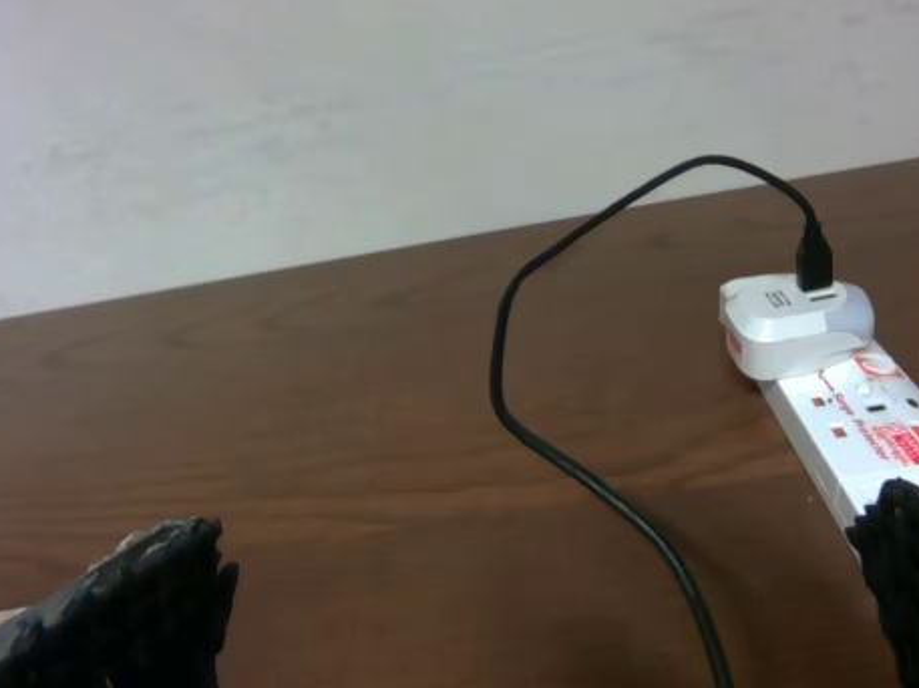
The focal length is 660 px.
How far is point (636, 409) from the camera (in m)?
0.372
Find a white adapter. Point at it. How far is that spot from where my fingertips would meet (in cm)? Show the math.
Where the fingertips would meet: pixel (517, 563), depth ≈ 9.5 cm
White adapter: pixel (795, 328), depth ≈ 32.5 cm
Ahead = object depth - fingertip depth = 32.5 - 9.5 = 23.0 cm
Right of the fingertips ≈ 13.8 cm
Down from the fingertips ≈ -3.2 cm
Distance = √(ahead² + right² + down²) = √(23.0² + 13.8² + (-3.2)²) = 27.0 cm
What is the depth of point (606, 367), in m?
0.411
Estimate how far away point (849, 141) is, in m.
0.581
